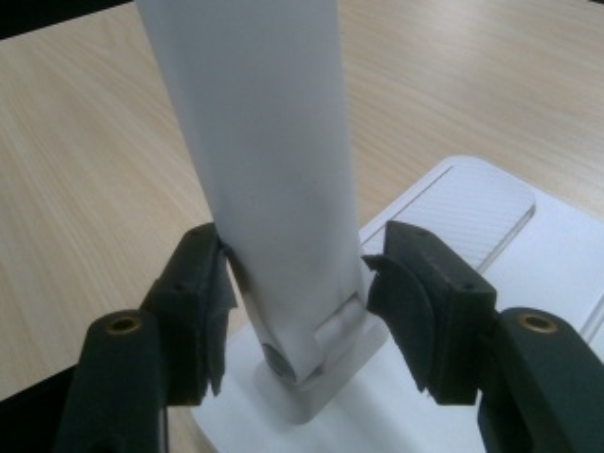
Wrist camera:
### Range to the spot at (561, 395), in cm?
5.4 cm

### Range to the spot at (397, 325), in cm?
8.8 cm

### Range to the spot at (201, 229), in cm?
9.2 cm

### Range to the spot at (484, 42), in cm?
32.8 cm

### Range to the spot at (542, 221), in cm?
17.8 cm

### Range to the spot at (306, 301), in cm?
8.6 cm

